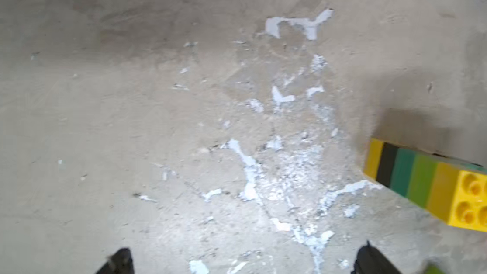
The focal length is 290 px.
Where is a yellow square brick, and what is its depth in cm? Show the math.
Position in the image: (468, 194)
Edges: (459, 226), (473, 171)
Size in pixels = sqrt((473 - 459)**2 + (226 - 171)**2) = 57 px
Physical size ~ 3.1 cm
Distance = focal length * physical size / size in pixels = 290 * 3.1 / 57 = 15.8 cm
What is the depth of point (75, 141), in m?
0.23
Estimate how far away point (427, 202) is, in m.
0.19
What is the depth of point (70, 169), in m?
0.23
